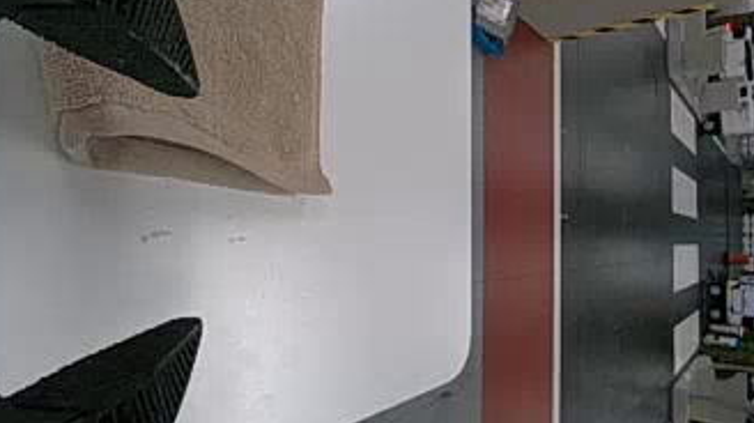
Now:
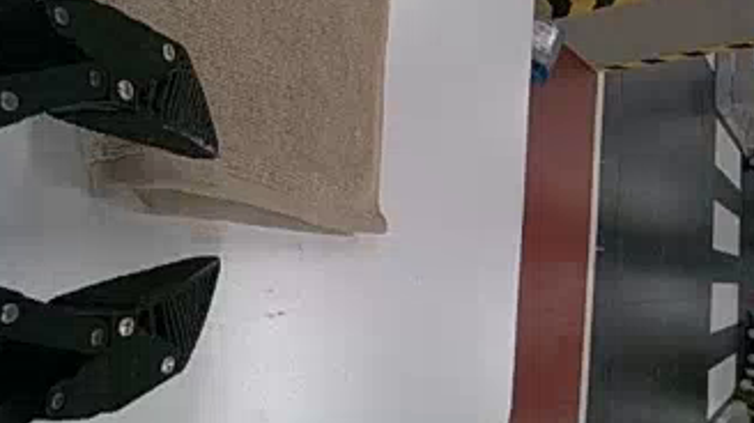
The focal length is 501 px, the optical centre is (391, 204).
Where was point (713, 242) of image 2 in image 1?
[673, 206]
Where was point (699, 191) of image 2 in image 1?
[657, 157]
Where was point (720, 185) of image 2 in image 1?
[676, 150]
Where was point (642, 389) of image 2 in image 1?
[612, 349]
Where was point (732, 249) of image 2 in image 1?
[690, 212]
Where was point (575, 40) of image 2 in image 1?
[529, 12]
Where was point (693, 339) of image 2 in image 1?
[657, 298]
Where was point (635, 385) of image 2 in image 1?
[605, 345]
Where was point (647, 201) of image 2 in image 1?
[607, 168]
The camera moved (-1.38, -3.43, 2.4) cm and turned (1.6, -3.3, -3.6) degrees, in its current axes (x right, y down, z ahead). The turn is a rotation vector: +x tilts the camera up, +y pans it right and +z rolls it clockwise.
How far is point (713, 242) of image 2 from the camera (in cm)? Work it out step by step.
Match in image 1: (673, 206)
Lens distortion: small
With the camera's turn undone = (673, 206) rotated by (-1.6, 3.3, 3.6) degrees = (711, 240)
Shift in x = 711 - 713 = -2 px, too small to triangulate
Depth ≈ 570.7 cm
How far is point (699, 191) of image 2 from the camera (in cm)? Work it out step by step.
Match in image 1: (657, 157)
Lens distortion: small
With the camera's turn undone = (657, 157) rotated by (-1.6, 3.3, 3.6) degrees = (697, 188)
Shift in y = 188 - 191 = -3 px, too small to triangulate
Depth ≈ 512.7 cm
